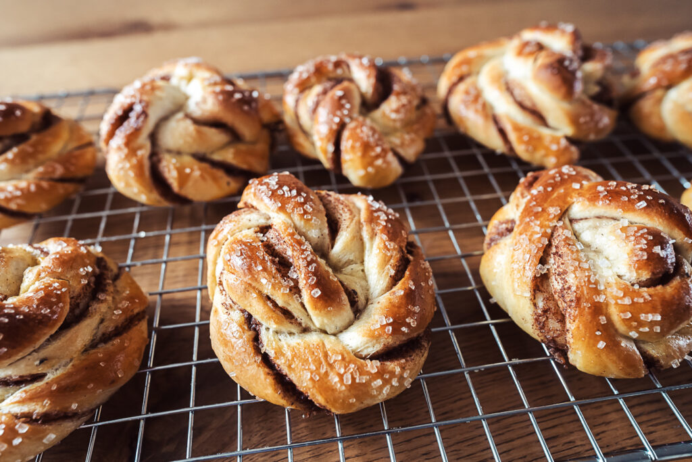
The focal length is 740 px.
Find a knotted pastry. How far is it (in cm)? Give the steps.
Location: (317, 298)
Endpoints: (240, 202), (400, 392)
Size in pixels = √((400 - 240)² + (392 - 202)²) = 248 px
Actual size ≈ 9.0 cm
Depth = focal length × actual size / size in pixels = 740 × 9.0 / 248 = 26.9 cm
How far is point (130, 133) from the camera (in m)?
0.34
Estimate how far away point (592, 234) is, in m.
0.29
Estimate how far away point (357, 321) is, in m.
0.27
